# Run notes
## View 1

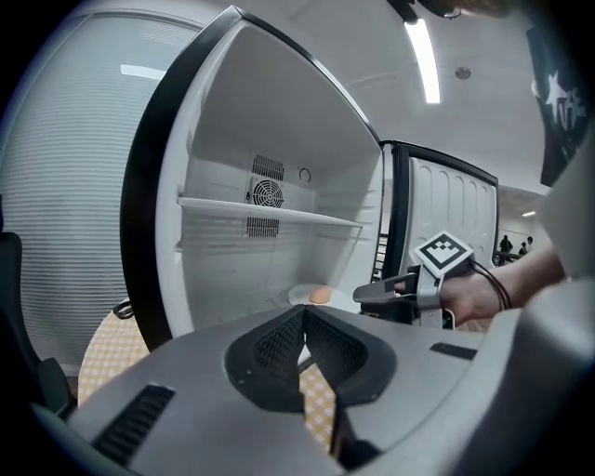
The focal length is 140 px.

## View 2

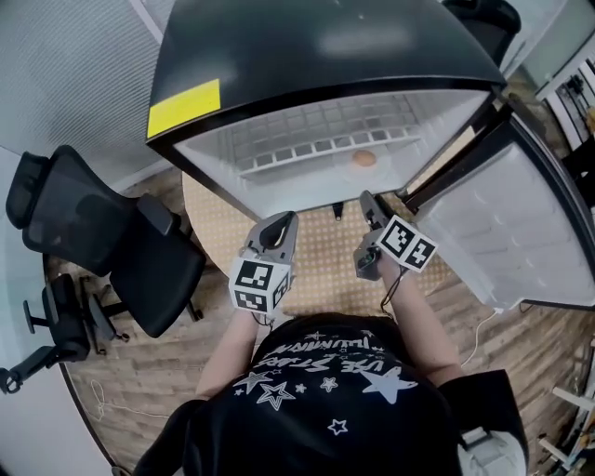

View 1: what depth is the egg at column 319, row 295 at 322mm
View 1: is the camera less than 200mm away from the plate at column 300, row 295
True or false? false
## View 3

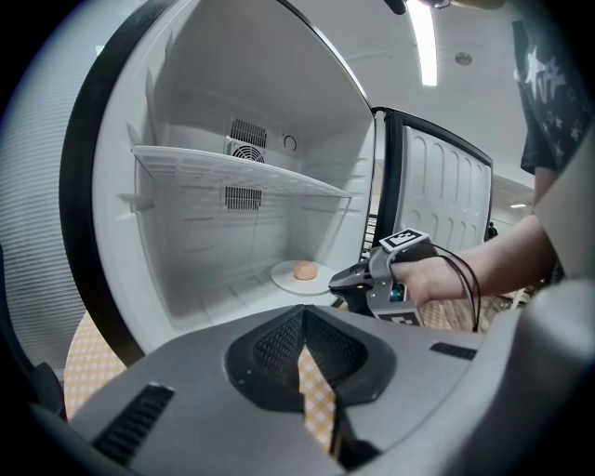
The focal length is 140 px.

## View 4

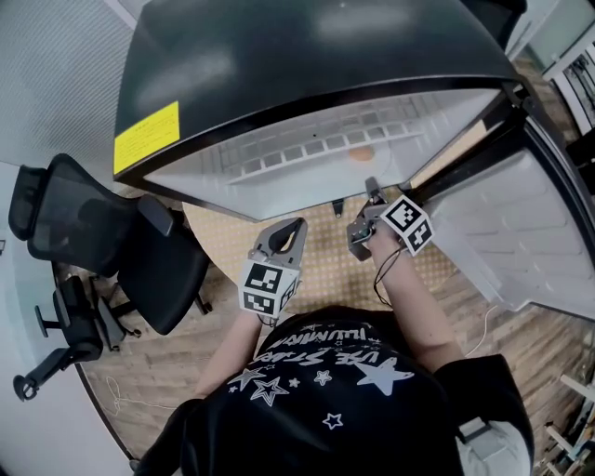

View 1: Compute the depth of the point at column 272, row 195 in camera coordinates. 326mm
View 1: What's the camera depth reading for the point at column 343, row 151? 314mm
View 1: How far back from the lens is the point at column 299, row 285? 403mm
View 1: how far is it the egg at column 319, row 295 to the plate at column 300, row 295 54mm
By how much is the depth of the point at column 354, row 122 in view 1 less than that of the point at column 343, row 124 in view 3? 69mm
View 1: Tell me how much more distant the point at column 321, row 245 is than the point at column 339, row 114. 230mm
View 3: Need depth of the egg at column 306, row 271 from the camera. 313mm
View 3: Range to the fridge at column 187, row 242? 224mm
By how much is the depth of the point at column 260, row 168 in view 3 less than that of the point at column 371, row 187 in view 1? 186mm
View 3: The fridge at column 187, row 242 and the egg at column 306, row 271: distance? 253mm
